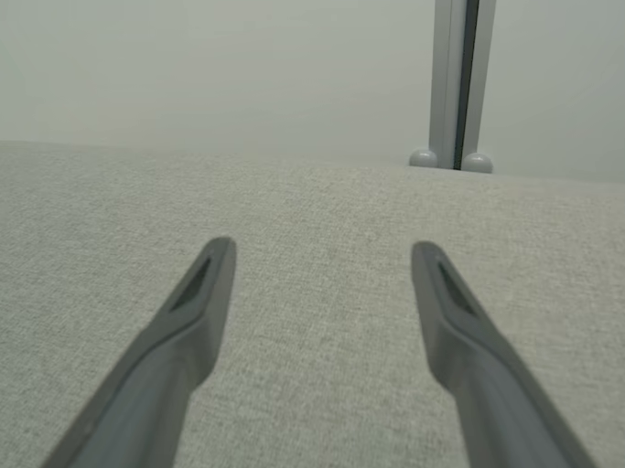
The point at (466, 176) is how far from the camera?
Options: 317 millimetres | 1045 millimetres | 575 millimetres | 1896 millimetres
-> 317 millimetres
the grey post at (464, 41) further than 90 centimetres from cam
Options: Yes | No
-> No
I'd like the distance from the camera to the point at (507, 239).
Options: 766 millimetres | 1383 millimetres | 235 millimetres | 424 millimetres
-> 235 millimetres
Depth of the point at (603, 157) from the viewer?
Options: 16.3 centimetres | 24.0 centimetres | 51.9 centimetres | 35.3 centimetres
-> 51.9 centimetres
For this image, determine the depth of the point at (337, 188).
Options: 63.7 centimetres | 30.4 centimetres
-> 30.4 centimetres
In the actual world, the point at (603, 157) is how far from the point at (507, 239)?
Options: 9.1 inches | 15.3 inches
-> 15.3 inches
